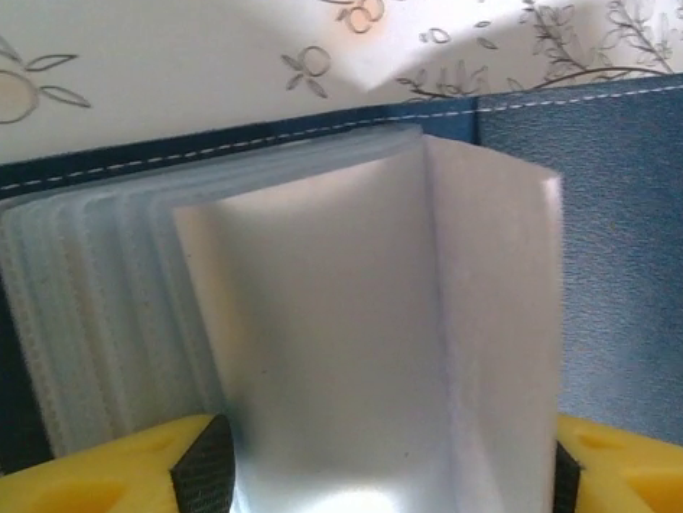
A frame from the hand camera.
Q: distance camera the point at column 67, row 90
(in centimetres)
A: Approximately 8.8 cm
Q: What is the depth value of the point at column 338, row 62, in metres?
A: Approximately 0.109 m
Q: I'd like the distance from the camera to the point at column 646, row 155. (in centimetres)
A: Approximately 11.4 cm
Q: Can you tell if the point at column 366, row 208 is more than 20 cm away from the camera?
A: No
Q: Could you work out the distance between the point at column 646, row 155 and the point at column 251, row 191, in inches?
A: Approximately 3.3 in
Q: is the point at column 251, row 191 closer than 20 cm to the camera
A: Yes
